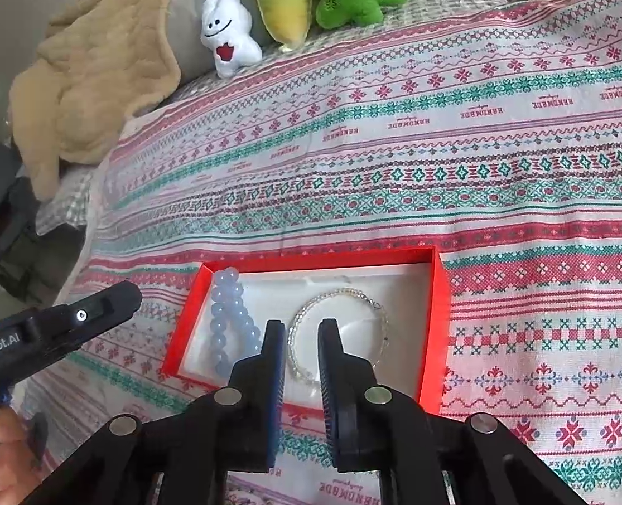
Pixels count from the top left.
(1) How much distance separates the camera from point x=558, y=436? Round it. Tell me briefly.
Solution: 12 cm or so.
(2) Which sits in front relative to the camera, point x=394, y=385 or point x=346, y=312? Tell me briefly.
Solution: Closer: point x=394, y=385
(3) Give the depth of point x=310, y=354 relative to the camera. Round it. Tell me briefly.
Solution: 20 cm.
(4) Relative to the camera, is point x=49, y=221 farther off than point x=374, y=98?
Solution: Yep.
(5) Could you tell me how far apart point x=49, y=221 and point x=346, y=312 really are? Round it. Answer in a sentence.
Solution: It's about 129 cm.
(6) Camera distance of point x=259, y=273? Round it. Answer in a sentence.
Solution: It's about 24 cm away.
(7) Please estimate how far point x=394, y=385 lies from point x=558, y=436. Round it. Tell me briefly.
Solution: About 10 cm, straight-line.
